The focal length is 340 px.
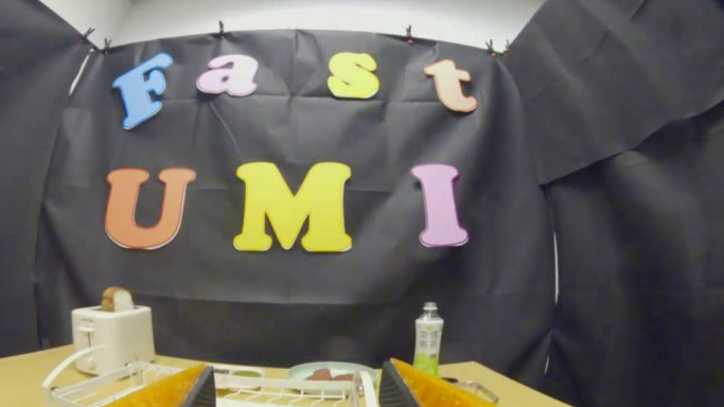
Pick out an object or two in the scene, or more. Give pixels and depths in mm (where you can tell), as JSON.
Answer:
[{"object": "white toaster", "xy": [113, 337], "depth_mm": 485}, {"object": "small clear bottle", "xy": [427, 337]}]

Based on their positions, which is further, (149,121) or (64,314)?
(149,121)

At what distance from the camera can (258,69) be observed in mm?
1183

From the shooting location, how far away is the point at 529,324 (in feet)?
3.393

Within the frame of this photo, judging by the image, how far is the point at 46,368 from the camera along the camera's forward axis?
41.5 cm

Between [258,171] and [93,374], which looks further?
[258,171]

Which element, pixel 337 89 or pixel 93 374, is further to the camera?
pixel 337 89

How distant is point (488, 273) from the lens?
107.7 cm

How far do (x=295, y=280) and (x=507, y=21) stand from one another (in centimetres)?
187.3

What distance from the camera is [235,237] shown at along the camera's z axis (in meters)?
0.978

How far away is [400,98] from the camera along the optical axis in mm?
1245

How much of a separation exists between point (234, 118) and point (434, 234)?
0.808m

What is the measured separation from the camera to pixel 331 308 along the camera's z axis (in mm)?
952

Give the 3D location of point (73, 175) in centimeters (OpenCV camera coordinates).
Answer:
(-98.4, -14.5, 87.2)

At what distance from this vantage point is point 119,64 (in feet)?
3.496

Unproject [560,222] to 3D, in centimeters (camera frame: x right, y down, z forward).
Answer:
(73.2, 5.6, 109.2)

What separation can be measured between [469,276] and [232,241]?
2.508ft

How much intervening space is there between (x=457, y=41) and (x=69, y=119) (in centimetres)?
170.8
